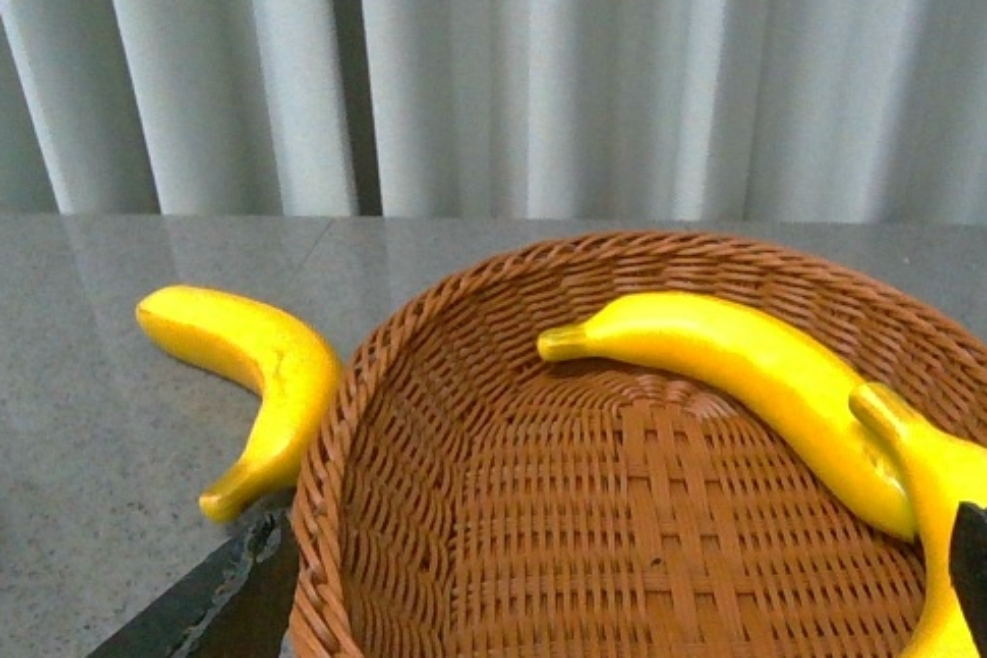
(1) In the picture from the camera on the wrist, what's the up/down difference between the woven basket at column 585, row 591 and the gripper's direction line?
Solution: 14.4 cm down
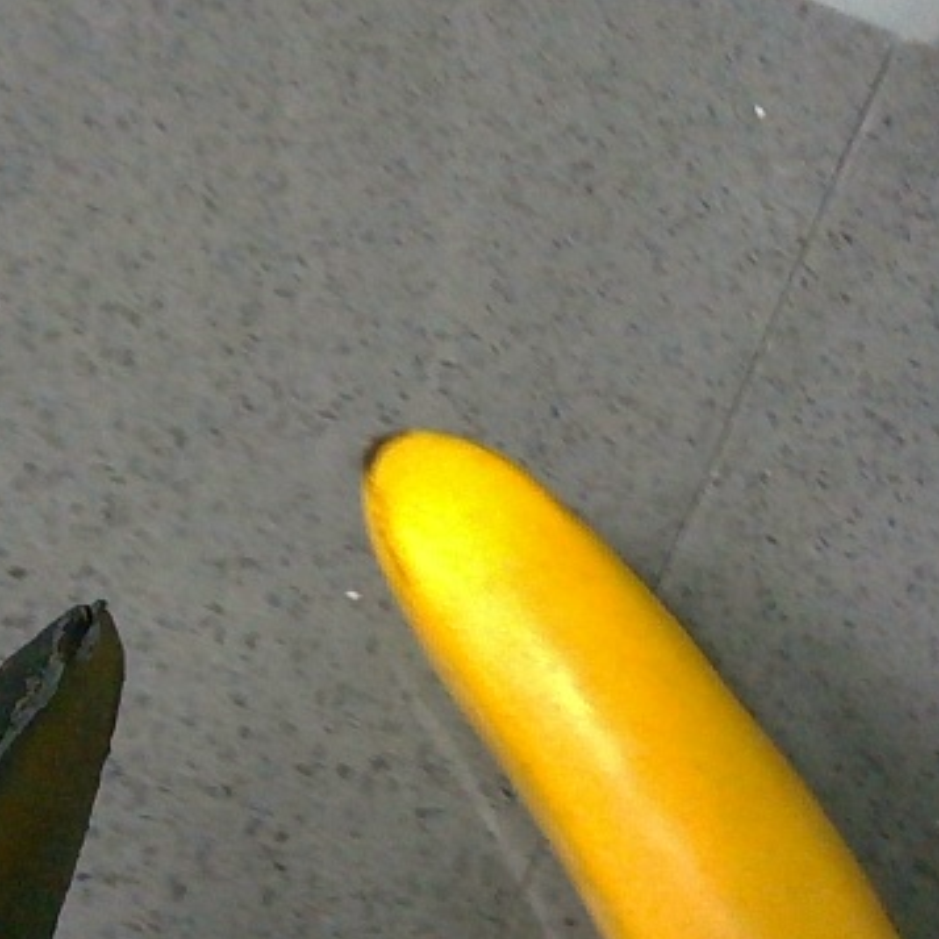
(2) In the picture from the camera on the wrist, what's the up/down difference between the yellow banana at column 727, row 895 and the gripper's direction line?
Solution: 5.9 cm down
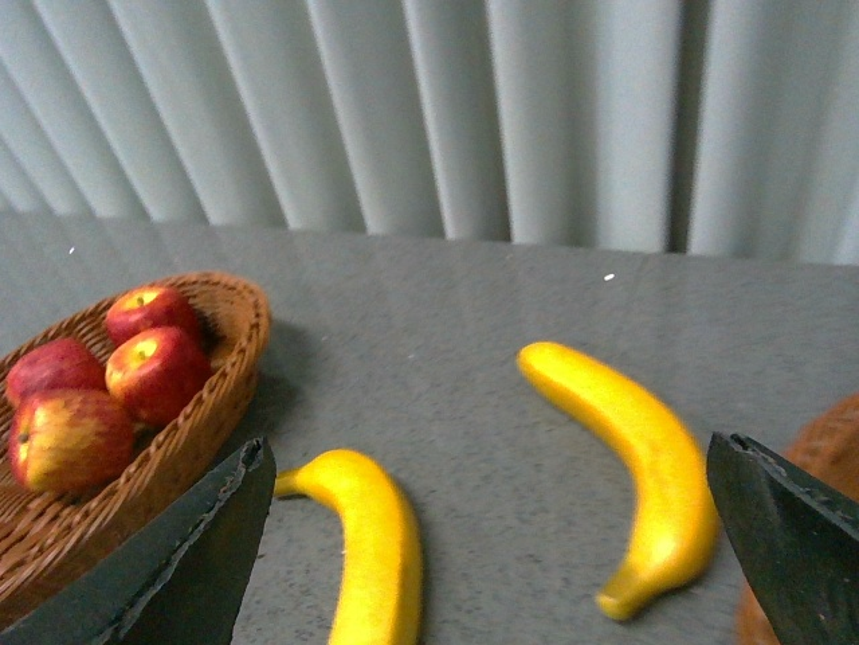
(3) In the picture from the camera on the wrist, what's the up/down difference between the yellow banana at column 675, row 524 and the gripper's direction line?
Solution: 13.3 cm down
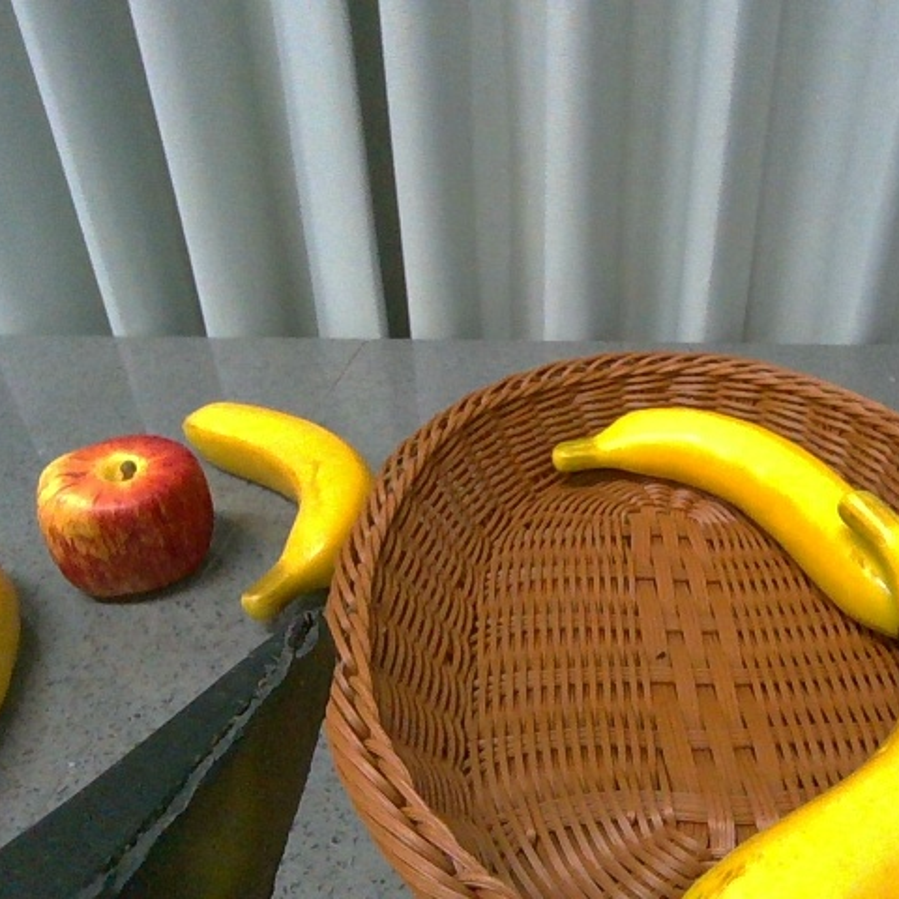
(4) In the picture from the camera on the wrist, what's the up/down difference between the woven basket at column 594, row 678 and the gripper's direction line?
Solution: 14.3 cm down
